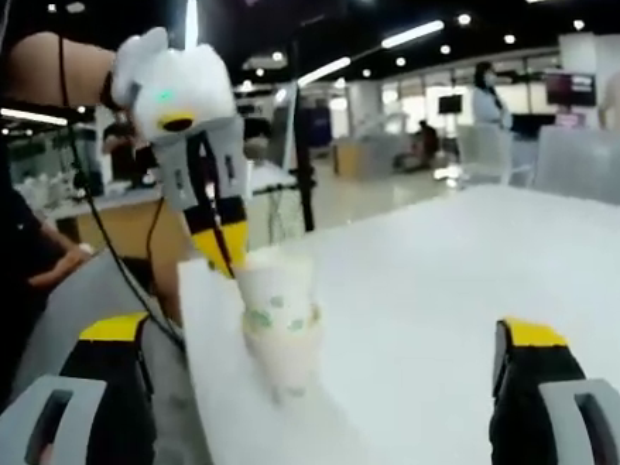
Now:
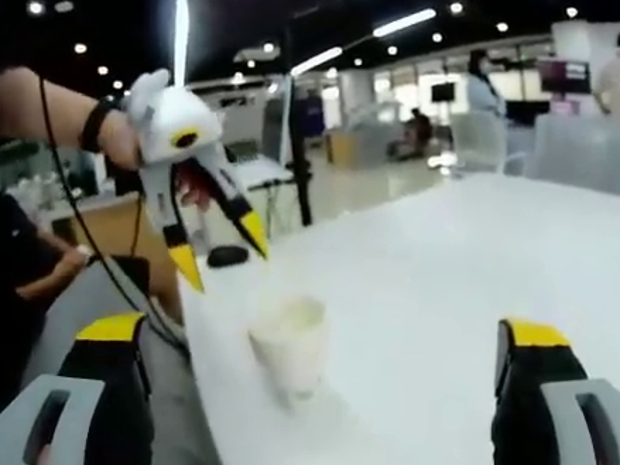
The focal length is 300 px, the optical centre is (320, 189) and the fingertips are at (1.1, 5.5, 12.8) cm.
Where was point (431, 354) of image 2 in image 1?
[427, 357]
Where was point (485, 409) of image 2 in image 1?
[483, 410]
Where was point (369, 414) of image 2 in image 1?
[361, 416]
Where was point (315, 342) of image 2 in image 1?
[310, 341]
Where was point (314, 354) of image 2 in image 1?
[308, 351]
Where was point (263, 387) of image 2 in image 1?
[255, 384]
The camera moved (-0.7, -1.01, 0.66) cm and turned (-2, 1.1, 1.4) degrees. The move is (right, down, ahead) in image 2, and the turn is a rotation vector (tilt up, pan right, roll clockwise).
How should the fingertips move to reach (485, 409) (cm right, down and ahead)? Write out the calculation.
Same point in image 1: (483, 410)
Lens distortion: too large to triangulate
Estimated depth ≈ 20.2 cm
Right of the camera ≈ 16.2 cm
Down from the camera ≈ 21.6 cm
Offset = (right, down, depth) − fingertips = (16.2, 21.6, 20.2) − (1.1, 5.5, 12.8) = (15.1, 16.1, 7.4) cm
Between the fingers? no
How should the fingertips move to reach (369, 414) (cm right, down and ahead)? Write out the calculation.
Same point in image 1: (361, 416)
Lens distortion: too large to triangulate
Estimated depth ≈ 23.3 cm
Right of the camera ≈ 4.9 cm
Down from the camera ≈ 22.3 cm
Offset = (right, down, depth) − fingertips = (4.9, 22.3, 23.3) − (1.1, 5.5, 12.8) = (3.8, 16.8, 10.5) cm
Between the fingers? no
